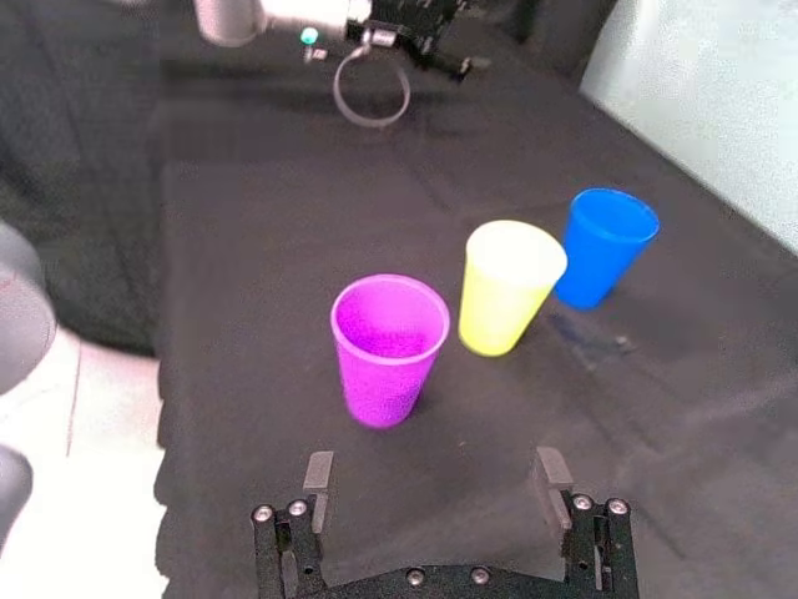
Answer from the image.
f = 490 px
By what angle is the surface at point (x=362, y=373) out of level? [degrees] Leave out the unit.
81
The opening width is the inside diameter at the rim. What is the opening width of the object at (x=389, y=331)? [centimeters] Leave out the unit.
6
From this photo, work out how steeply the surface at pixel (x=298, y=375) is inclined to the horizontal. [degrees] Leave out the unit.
0
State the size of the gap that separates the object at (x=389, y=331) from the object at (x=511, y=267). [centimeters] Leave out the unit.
4
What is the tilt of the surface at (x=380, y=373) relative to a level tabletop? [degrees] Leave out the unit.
81
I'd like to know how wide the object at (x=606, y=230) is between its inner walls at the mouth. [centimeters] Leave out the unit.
6
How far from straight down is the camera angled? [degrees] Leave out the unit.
45
